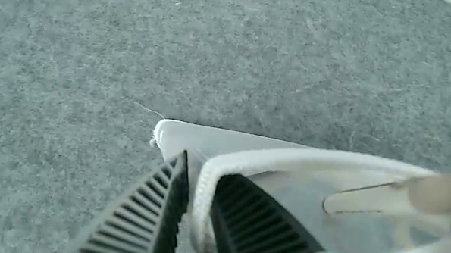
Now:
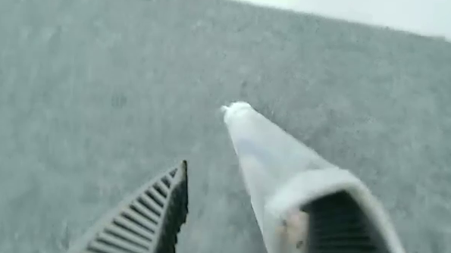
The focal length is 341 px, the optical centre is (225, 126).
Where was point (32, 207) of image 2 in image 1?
[9, 122]
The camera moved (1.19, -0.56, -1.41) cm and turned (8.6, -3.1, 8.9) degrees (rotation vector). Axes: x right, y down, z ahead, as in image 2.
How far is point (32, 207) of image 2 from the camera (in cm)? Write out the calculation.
Same point in image 1: (9, 122)
Lens distortion: small
Without the rotation = (9, 122) rotated by (-8.6, 3.1, -8.9) degrees = (37, 204)
Shift in x = 37 - 32 = 5 px, too small to triangulate
Depth ≈ 30.5 cm
